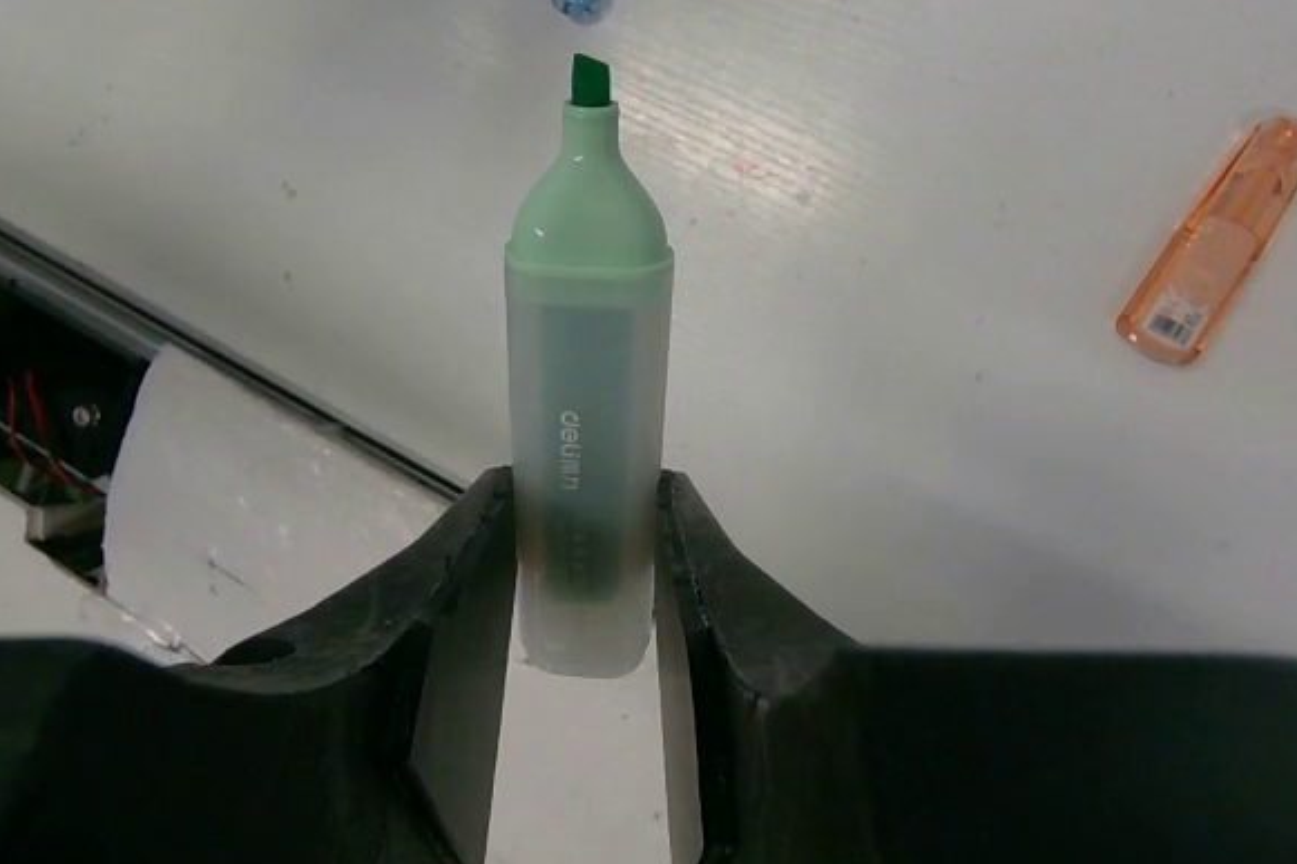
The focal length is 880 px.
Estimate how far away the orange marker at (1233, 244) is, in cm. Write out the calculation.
Physical size ~ 2.5 cm
Edge pixels: (1188, 216), (1258, 260)
Size in pixels = sqrt((1258 - 1188)**2 + (260 - 216)**2) = 83 px
Distance = focal length * physical size / size in pixels = 880 * 2.5 / 83 = 26.5 cm
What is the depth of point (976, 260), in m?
0.32
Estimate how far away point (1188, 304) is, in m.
0.29
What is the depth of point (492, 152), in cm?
37.3
